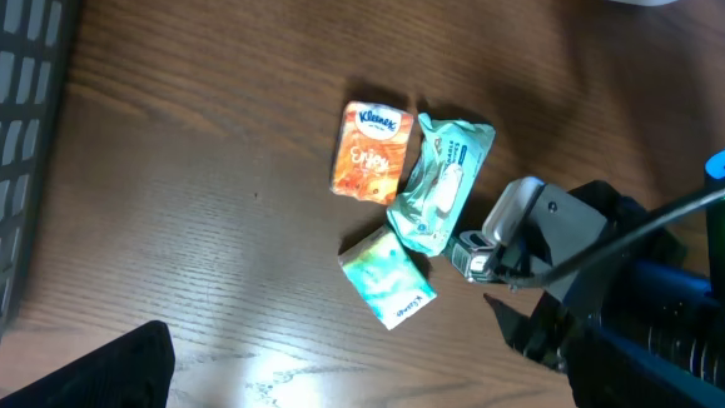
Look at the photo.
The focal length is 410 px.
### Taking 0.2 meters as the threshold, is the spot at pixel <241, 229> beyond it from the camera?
yes

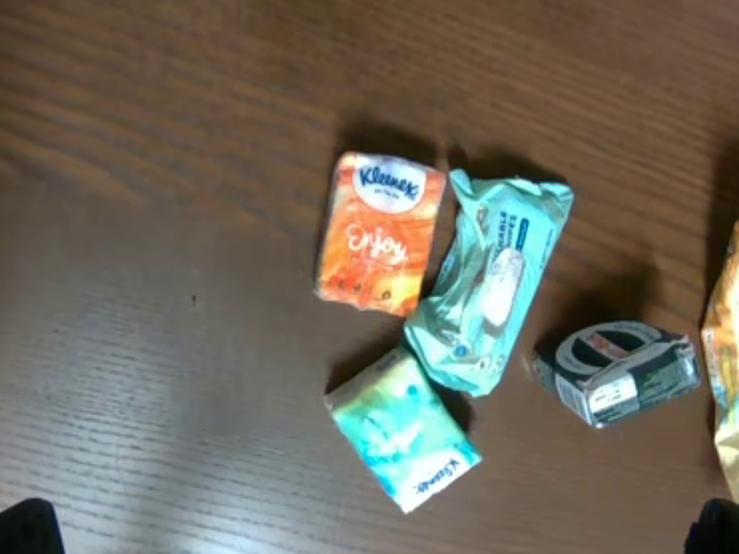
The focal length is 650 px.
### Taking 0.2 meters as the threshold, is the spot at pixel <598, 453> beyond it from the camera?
yes

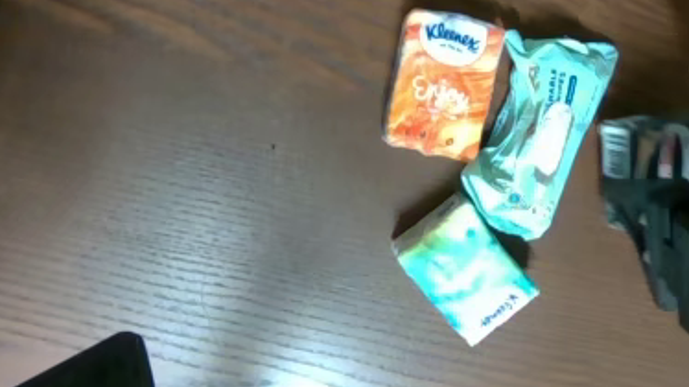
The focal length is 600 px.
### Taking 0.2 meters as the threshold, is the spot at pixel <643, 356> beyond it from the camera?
yes

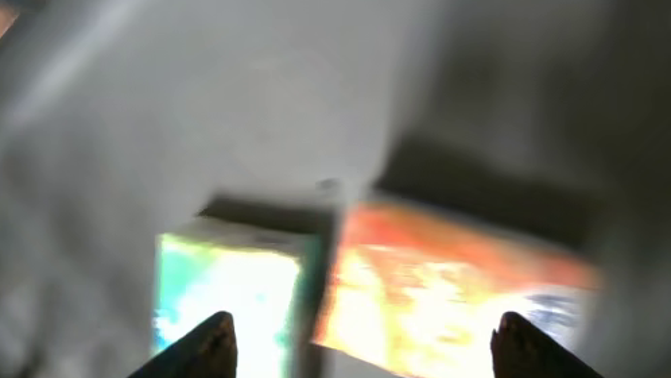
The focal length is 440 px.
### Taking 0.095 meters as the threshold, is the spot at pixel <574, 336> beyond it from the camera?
yes

